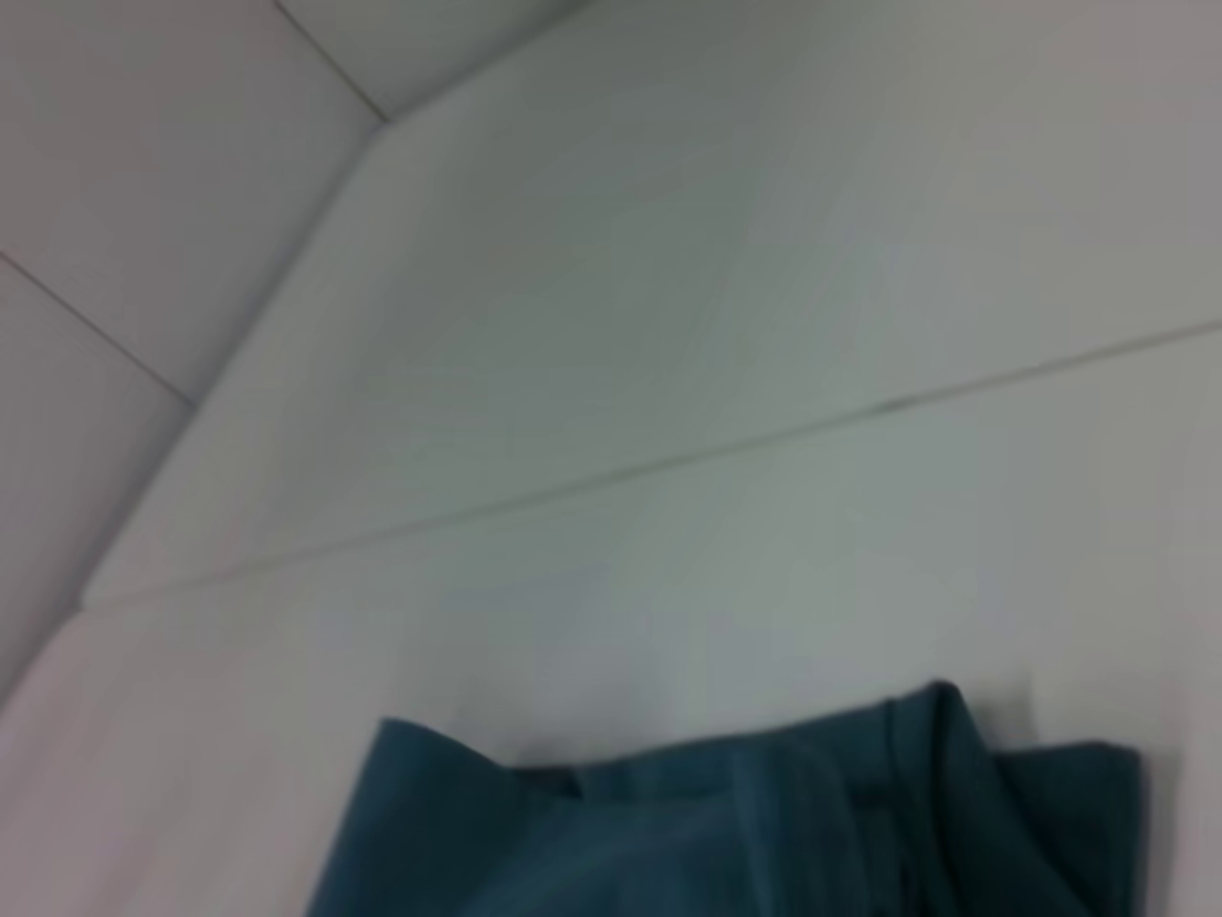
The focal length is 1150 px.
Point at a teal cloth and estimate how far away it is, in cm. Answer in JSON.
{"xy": [881, 810], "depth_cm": 30.3}
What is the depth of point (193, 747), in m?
0.615
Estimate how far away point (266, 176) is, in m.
1.107
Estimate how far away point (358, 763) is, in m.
0.507
